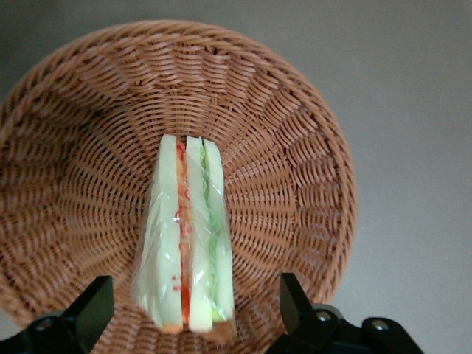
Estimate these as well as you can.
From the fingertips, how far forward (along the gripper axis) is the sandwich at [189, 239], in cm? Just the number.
4.8
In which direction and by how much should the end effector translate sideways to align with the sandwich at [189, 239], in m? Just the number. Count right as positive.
-0.024
